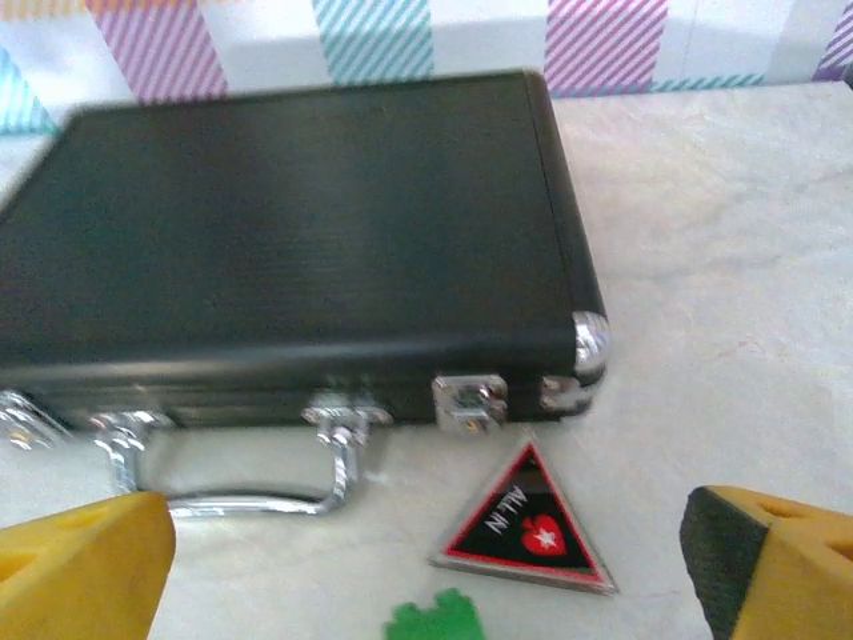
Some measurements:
Give the straight-line distance between the small metal clasp at 469,400 and the tool tip. In millimeters, please. No need to be exact. Approximately 112 mm
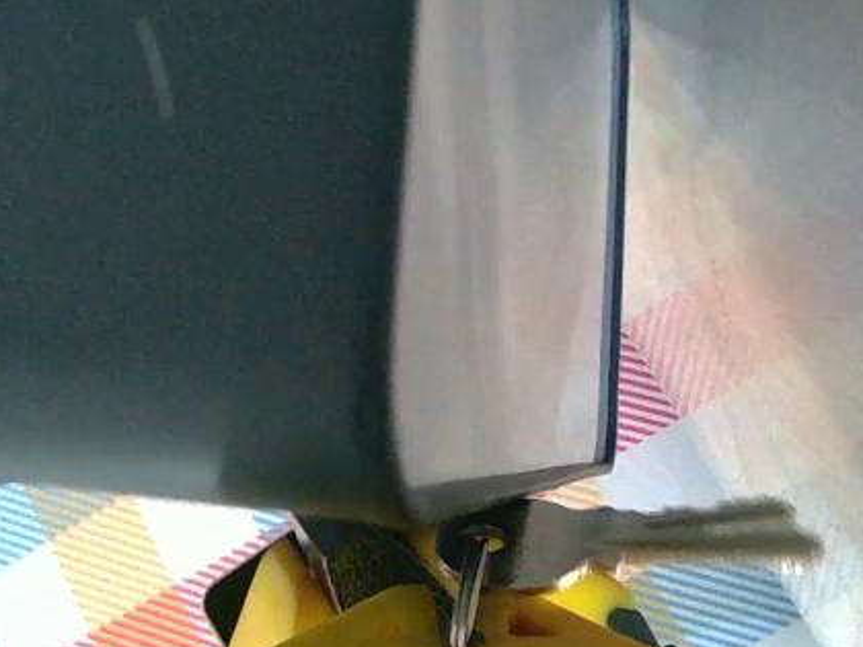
Give the straight-line distance between the key at 549,541 and the tool tip. In millimeters, please. No need to be exact. Approximately 25 mm
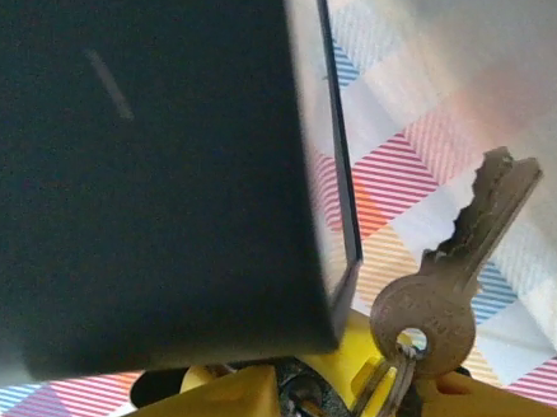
Give the straight-line distance between the key at 429,300 and the tool tip. In millimeters, please. No need to be exact. Approximately 28 mm
